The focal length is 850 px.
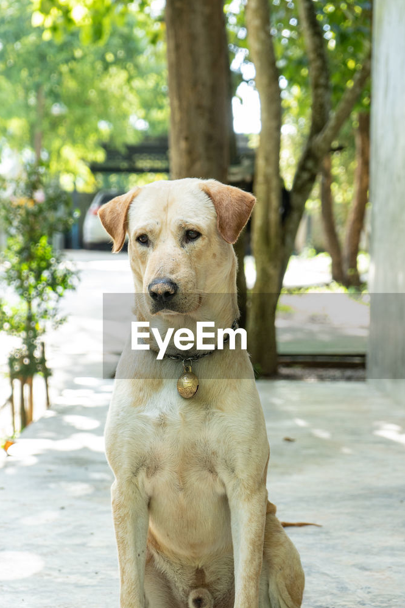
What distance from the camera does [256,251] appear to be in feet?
29.9

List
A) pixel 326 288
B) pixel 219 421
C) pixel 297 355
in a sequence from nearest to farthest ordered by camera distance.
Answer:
pixel 219 421 < pixel 297 355 < pixel 326 288

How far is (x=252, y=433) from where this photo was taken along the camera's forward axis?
2644 millimetres

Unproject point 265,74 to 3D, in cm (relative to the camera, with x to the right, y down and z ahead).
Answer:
(63, -228, 856)

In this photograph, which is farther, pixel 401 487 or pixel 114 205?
pixel 401 487

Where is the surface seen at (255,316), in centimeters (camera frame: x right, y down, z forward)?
(56, 13, 904)

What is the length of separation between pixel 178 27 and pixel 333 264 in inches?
506

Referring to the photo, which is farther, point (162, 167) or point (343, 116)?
point (162, 167)

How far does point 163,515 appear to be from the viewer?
2728 millimetres

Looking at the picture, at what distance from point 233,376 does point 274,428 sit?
4.05 m

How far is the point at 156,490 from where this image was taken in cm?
269

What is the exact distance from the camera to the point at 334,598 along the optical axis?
3418 millimetres

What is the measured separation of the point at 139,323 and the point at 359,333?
1117 centimetres

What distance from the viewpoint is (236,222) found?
2.77m

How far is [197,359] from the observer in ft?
9.07

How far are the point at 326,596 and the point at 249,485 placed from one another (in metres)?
1.09

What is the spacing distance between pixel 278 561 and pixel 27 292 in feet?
15.8

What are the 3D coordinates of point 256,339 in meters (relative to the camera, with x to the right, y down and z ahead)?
(0.57, 0.37, 9.06)

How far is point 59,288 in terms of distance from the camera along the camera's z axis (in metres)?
7.58

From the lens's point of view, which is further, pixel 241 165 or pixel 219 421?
pixel 241 165

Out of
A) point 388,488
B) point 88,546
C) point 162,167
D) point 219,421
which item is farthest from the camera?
point 162,167

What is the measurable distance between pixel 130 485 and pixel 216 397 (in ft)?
1.28

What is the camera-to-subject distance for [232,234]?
2.76m
